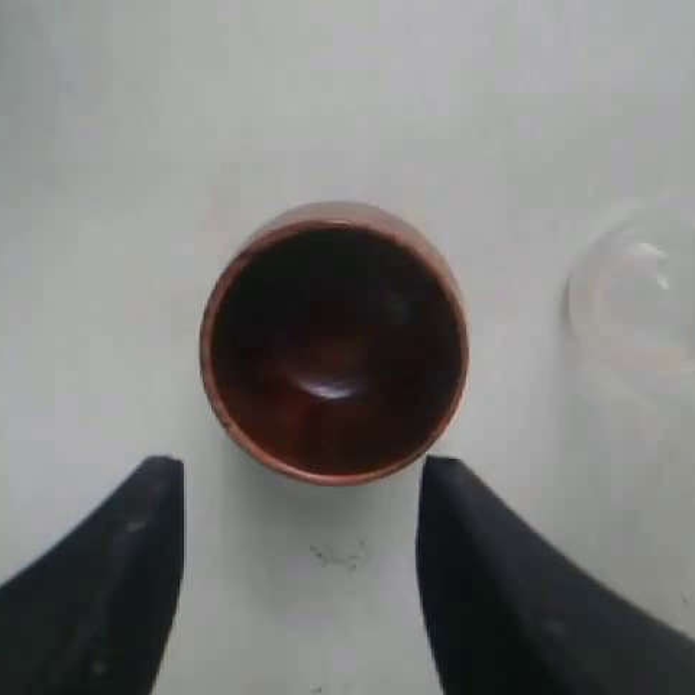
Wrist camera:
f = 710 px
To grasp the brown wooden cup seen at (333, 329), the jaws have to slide right.
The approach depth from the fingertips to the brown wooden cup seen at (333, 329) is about 11.7 centimeters.
